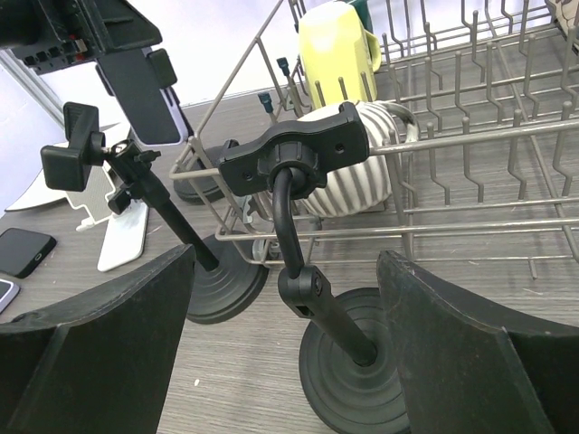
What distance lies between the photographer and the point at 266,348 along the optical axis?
315mm

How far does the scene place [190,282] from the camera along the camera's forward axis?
0.15m

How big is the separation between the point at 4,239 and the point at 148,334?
66.6 centimetres

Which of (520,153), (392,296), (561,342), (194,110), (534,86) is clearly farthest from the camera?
(194,110)

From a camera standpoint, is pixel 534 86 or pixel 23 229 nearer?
pixel 534 86

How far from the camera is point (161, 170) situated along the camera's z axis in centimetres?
58.8

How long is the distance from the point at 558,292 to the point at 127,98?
0.44 meters

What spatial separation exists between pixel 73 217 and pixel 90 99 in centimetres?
38.3

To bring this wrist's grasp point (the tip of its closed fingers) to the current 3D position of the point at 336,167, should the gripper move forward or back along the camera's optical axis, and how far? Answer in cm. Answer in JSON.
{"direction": "forward", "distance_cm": 3.4}

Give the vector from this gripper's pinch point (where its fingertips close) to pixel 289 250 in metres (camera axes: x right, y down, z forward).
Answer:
(0.002, -0.003, 0.005)

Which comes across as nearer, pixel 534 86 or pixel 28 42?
pixel 28 42

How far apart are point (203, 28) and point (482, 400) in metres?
0.71

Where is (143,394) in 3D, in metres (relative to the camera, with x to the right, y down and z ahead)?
(-0.042, 0.051, 0.100)

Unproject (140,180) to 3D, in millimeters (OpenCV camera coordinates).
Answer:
(-122, -29, 286)

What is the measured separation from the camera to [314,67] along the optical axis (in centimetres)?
40.0

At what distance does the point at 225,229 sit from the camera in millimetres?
298

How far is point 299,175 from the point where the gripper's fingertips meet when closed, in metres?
0.04

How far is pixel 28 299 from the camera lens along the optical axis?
0.48 m

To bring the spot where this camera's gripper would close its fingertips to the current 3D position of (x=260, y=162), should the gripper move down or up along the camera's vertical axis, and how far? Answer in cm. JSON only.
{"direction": "up", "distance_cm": 4.4}

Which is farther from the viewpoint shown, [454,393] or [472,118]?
[472,118]

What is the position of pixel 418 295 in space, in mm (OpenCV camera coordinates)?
(37, 23, 103)

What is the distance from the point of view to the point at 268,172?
0.17 m

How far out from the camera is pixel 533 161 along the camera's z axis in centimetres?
34.9

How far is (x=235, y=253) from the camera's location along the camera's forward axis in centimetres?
37.6

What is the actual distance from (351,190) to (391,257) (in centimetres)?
13.9

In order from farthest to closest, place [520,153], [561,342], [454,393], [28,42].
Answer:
[520,153]
[28,42]
[454,393]
[561,342]

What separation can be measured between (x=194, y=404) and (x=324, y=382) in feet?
0.40
